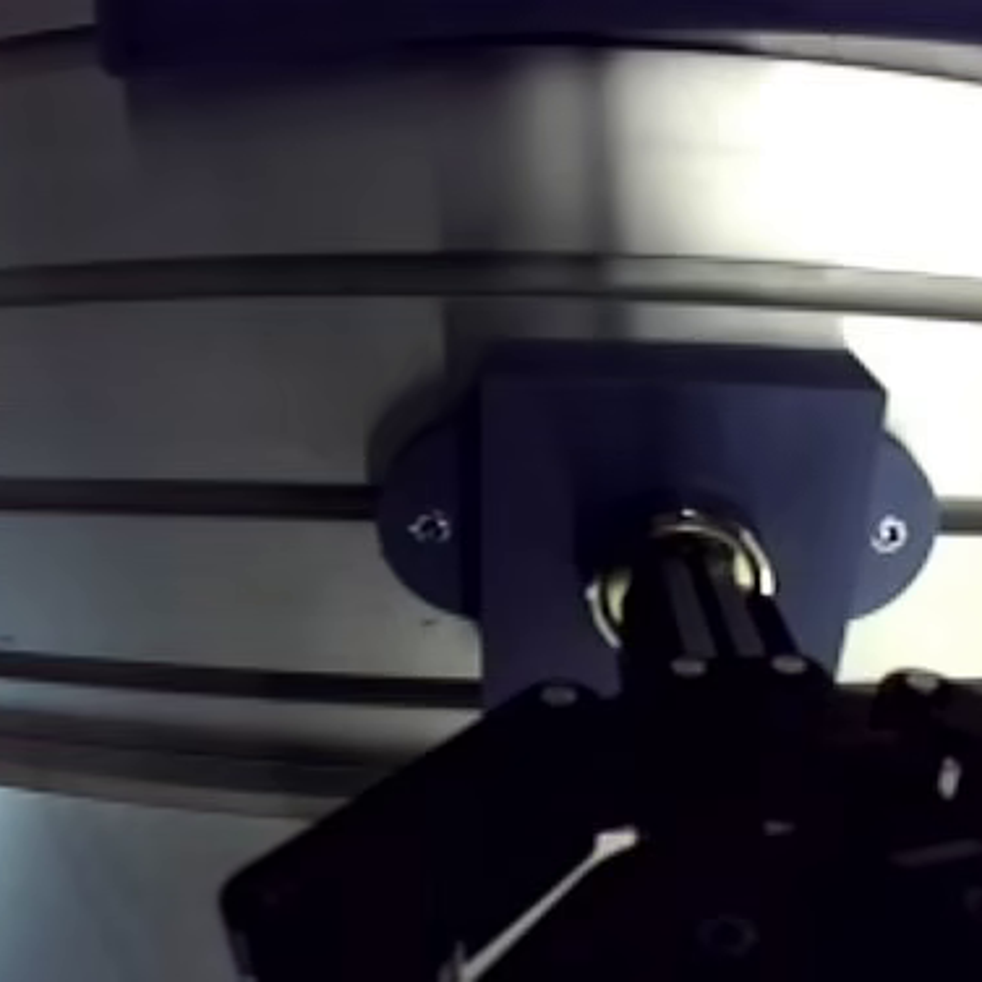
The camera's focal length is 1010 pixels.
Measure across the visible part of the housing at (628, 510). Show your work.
Real size ≈ 11.6 cm
Opposite edges: (380, 534), (929, 483)
Size in pixels = √((929 − 380)² + (534 − 483)²) = 551 px
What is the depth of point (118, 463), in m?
0.211
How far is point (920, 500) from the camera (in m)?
0.200
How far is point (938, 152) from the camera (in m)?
0.176
